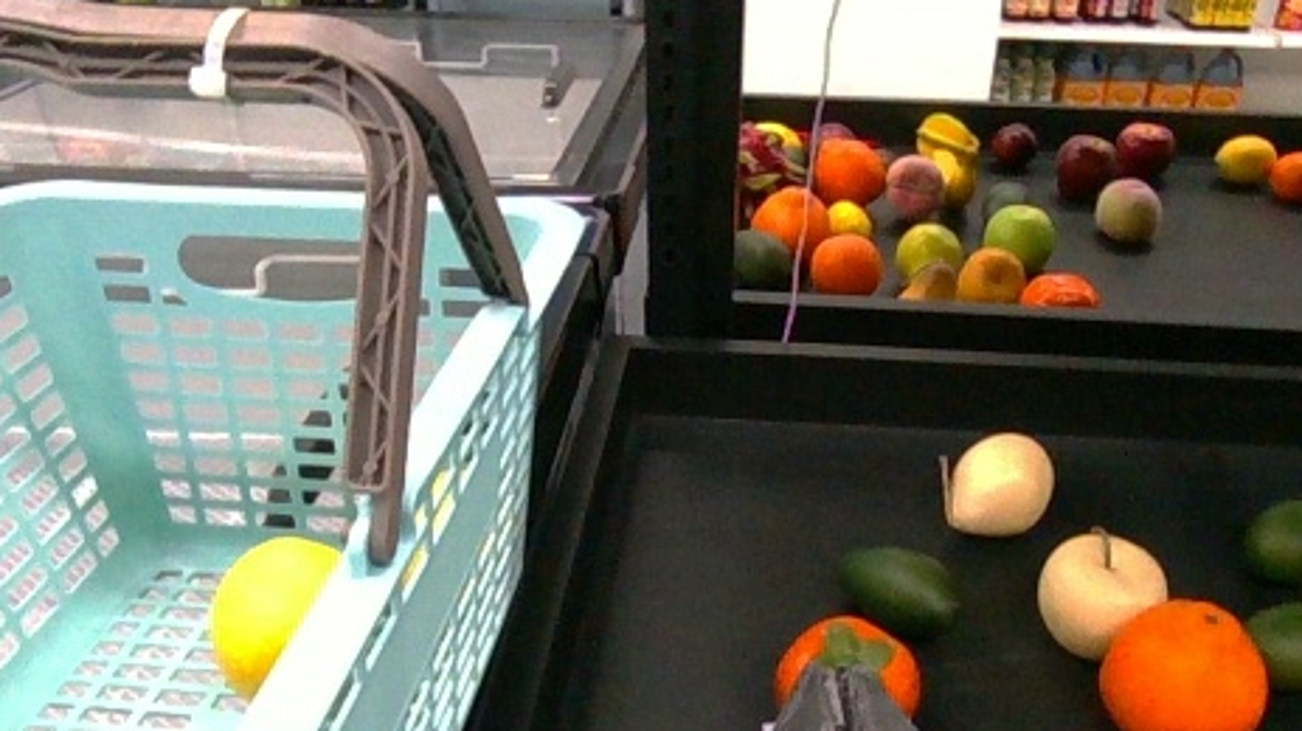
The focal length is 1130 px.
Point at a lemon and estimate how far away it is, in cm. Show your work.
Position in the image: (265, 594)
Opposite edges: (220, 666), (301, 537)
Size in pixels = sqrt((301 - 220)^2 + (666 - 537)^2) = 152 px
Real size: about 6.4 cm
Distance = focal length * real size / size in pixels = 1130 * 6.4 / 152 = 47.6 cm
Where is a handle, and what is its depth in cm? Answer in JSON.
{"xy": [133, 49], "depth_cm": 28.6}
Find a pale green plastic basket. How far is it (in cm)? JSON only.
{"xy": [29, 484], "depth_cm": 51.4}
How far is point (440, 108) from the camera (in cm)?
30.5
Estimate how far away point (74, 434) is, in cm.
54.4
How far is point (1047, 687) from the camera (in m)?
0.738
